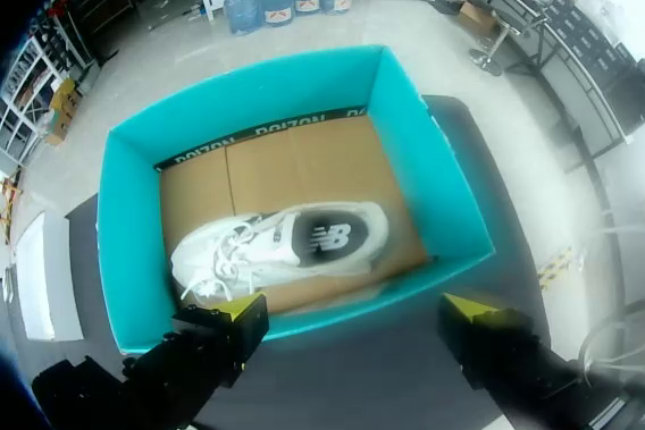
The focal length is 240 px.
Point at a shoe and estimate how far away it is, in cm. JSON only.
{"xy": [235, 255], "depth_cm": 23.4}
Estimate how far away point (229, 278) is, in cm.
23.2
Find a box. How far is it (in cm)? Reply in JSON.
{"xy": [231, 106], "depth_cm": 27.5}
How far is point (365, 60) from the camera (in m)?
0.28
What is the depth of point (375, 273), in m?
0.33
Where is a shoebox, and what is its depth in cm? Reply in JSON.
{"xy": [326, 125], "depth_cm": 38.4}
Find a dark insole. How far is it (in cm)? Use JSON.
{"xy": [326, 236], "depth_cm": 29.2}
